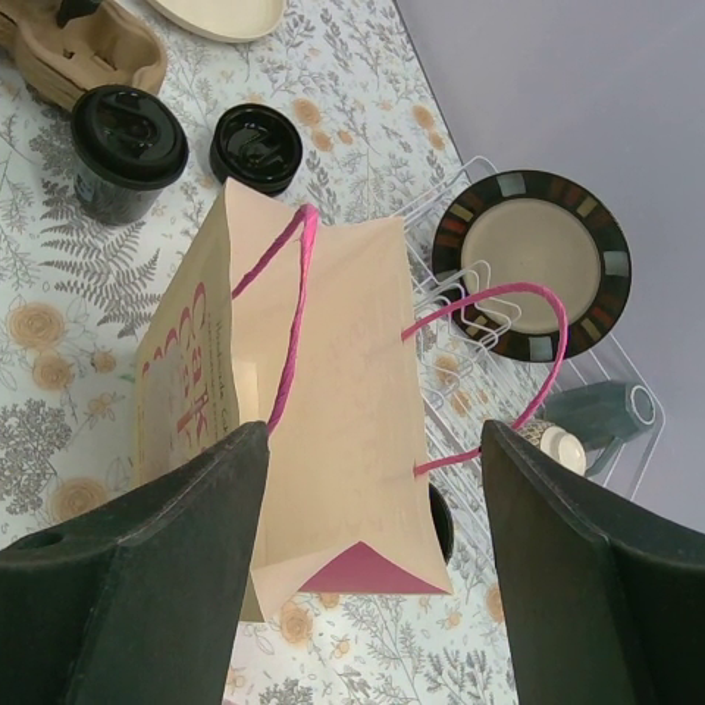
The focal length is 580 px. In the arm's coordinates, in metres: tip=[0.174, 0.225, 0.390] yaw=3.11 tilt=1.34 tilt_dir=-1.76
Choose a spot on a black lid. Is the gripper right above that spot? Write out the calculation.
Black lid: at (131, 140)
Where the gripper would land: (112, 555)
Offset right in the picture ≈ -0.057 m (measured parallel to the ground, though from here the point appears right of the landing spot)
Offset up in the picture ≈ 0.292 m
Picture right, in the arm's axes = (cos(yaw), sin(yaw)) = (cos(3.11), sin(3.11)) = (-1.000, 0.032)
Picture up, in the arm's axes = (-sin(yaw), cos(yaw)) = (-0.032, -1.000)
Move = offset right * picture right + offset up * picture up = -0.057 * (-1.000, 0.032) + 0.292 * (-0.032, -1.000) = (0.048, -0.294) m
New position = tip + move = (0.174, 0.225) + (0.048, -0.294) = (0.222, -0.069) m
Distance to move = sqrt(0.048^2 + (-0.294)^2) = 0.298 m
Lined up (within 0.02 m)? 0.298 >= 0.02, so no
